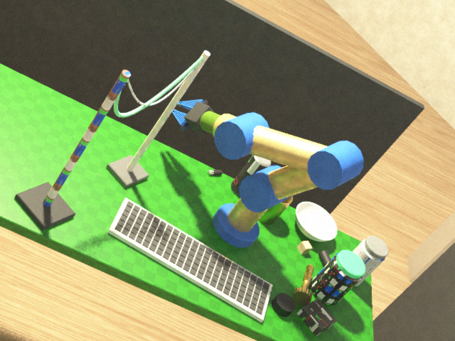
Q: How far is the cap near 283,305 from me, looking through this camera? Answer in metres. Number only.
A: 2.42
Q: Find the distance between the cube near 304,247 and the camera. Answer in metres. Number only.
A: 2.62
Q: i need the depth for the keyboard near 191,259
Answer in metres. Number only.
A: 2.38
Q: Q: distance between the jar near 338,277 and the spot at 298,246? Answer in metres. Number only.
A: 0.20
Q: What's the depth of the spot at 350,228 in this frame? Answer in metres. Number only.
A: 4.23
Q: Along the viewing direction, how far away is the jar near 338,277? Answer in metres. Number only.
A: 2.48
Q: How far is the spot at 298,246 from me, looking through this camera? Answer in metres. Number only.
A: 2.64
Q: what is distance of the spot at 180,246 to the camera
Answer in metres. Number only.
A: 2.39
